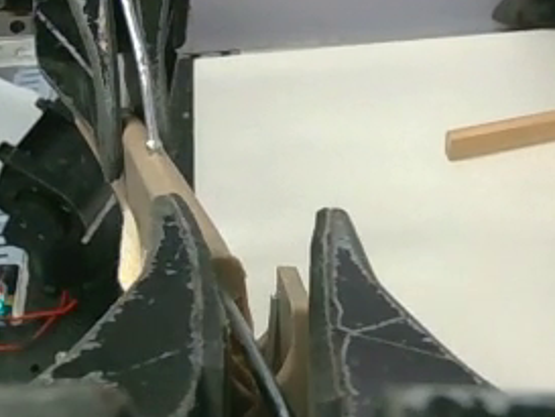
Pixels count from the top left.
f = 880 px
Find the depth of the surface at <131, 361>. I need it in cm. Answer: 8.5 centimetres
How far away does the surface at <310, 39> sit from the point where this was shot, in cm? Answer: 92.6 centimetres
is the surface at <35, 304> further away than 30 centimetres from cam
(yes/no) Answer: Yes
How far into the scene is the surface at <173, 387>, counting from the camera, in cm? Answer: 7.6 centimetres
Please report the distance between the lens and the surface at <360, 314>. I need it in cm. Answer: 9.6 centimetres
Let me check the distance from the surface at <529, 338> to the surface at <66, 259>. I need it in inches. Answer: 13.1 inches
